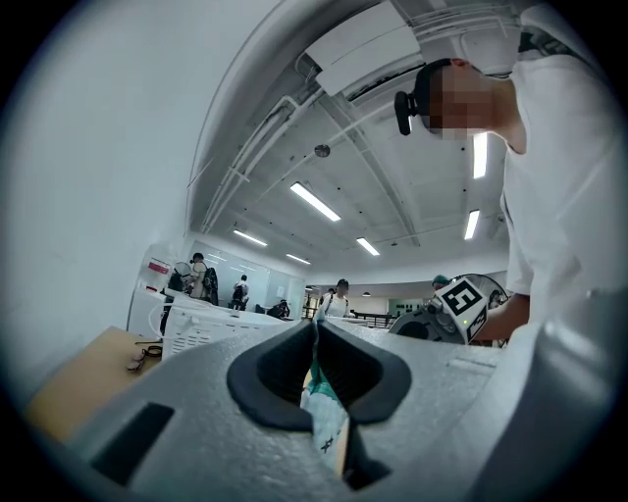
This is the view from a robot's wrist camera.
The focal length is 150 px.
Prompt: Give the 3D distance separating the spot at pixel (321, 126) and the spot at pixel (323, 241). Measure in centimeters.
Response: Roughly 436.9 cm

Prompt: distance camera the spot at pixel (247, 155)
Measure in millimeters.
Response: Roughly 1761 mm

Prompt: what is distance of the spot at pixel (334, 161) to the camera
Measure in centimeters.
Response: Roughly 262.7 cm

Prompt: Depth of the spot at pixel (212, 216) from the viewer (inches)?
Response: Roughly 140.3 in

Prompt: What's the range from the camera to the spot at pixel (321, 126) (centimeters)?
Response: Roughly 202.9 cm

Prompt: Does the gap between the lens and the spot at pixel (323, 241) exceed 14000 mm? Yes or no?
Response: No

